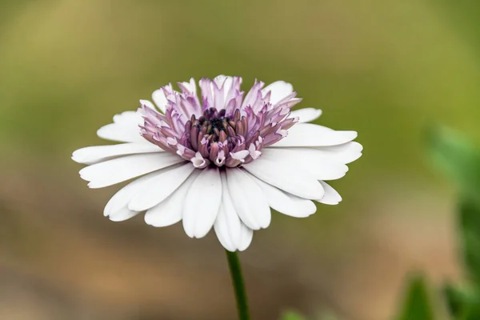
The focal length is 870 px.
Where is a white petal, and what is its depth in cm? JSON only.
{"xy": [126, 168], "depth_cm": 18.0}
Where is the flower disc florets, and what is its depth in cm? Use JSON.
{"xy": [218, 122], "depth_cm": 18.7}
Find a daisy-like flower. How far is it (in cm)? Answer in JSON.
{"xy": [218, 159], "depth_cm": 17.8}
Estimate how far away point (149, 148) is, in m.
0.187
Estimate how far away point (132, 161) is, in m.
0.184
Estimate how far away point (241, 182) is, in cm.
17.6
